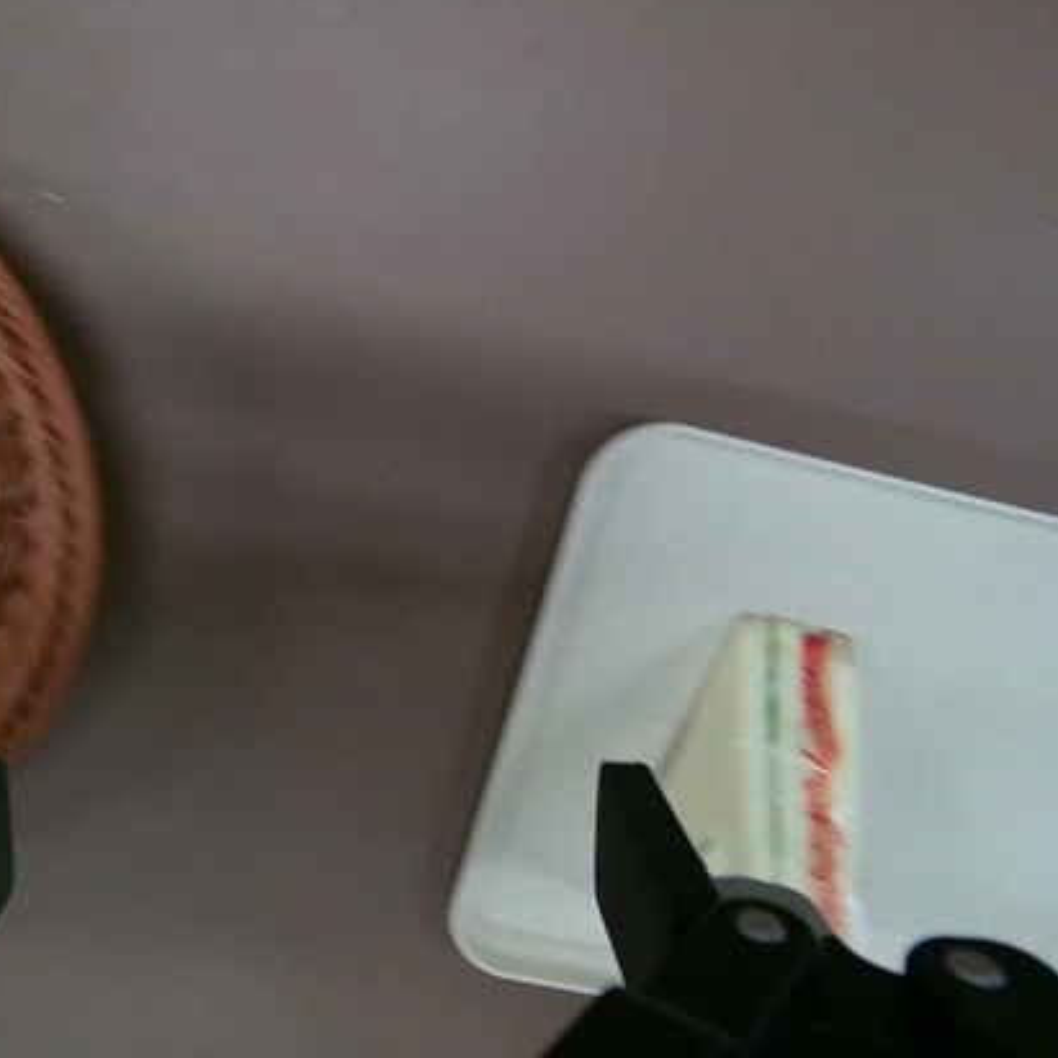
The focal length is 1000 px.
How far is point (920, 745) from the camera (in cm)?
43.7
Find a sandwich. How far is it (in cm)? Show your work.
Position in the image: (778, 750)
Opposite edges: (759, 616), (759, 881)
Size in pixels = 881 - 616 = 265 px
True size: about 10.6 cm
Depth = focal length * true size / size in pixels = 1000 * 10.6 / 265 = 40.0 cm
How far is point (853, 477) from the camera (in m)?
0.406
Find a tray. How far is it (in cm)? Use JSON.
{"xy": [1023, 647], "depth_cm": 42.6}
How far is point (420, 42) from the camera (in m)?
0.364
